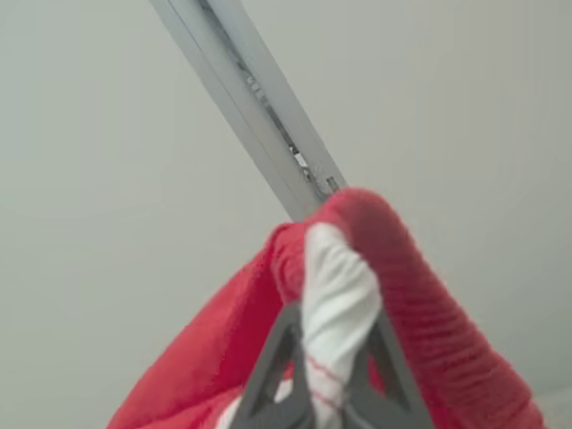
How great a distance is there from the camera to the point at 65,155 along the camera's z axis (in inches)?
28.92

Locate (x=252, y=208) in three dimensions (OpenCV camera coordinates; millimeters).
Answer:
(-36, -6, 683)

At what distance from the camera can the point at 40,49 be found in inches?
27.23

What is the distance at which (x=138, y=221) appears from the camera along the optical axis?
29.08 inches

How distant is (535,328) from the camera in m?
0.63

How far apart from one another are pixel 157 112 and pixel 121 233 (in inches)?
6.27

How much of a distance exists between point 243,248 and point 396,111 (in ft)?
0.74

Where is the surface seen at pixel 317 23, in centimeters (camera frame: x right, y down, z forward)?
(2.9, -17.4, 59.2)

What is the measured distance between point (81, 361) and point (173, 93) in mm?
414

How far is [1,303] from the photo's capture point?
0.86 metres

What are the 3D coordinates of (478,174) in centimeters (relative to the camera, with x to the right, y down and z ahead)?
(18.1, -3.8, 58.9)

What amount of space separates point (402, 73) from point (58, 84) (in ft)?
1.22

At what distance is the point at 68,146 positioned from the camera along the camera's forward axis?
2.393 feet

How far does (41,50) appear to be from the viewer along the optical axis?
0.69 meters

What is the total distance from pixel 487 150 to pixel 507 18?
0.12 metres

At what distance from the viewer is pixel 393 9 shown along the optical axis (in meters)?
0.56

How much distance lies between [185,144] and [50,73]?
0.17 m

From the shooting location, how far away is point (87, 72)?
0.69 m
